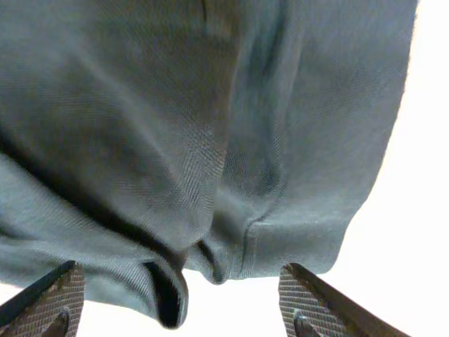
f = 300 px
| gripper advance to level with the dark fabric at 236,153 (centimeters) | 6.0 |
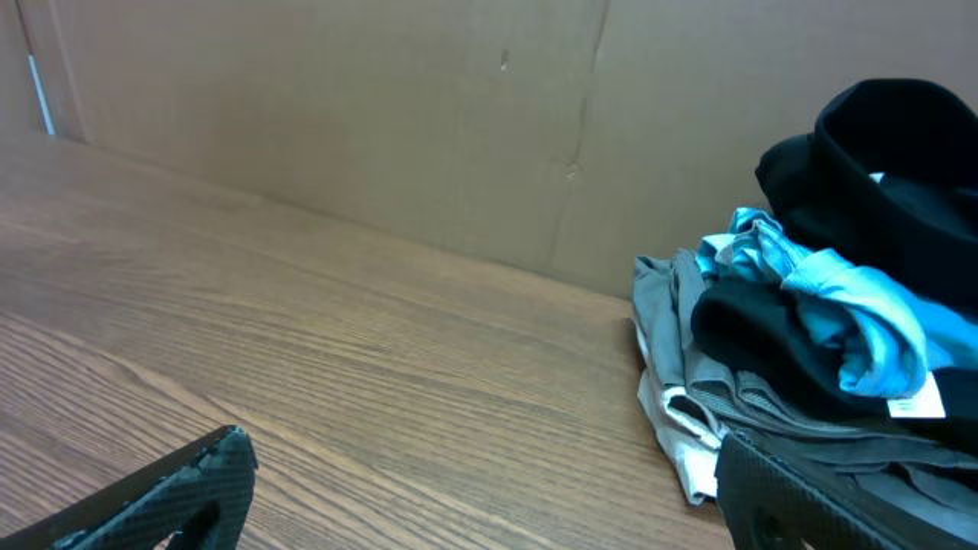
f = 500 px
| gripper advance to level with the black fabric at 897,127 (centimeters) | 27.4 |
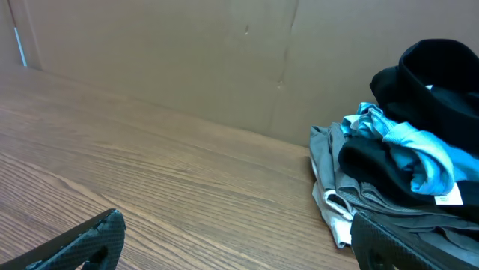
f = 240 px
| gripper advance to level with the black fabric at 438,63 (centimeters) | 27.4 |
